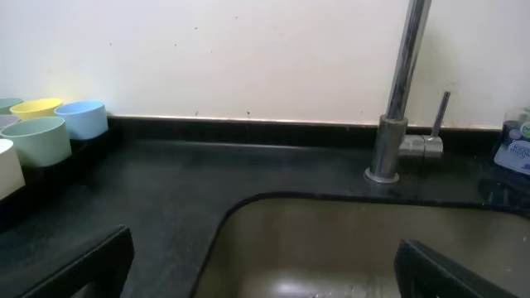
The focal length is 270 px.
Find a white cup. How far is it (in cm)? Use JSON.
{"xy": [13, 175], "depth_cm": 33.7}
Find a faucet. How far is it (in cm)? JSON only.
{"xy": [396, 145], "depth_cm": 37.1}
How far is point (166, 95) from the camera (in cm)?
50.4
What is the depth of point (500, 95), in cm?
42.9
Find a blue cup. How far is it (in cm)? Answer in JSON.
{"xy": [84, 114], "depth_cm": 45.1}
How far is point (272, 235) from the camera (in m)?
0.380
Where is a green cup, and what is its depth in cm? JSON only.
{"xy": [37, 135], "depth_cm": 37.4}
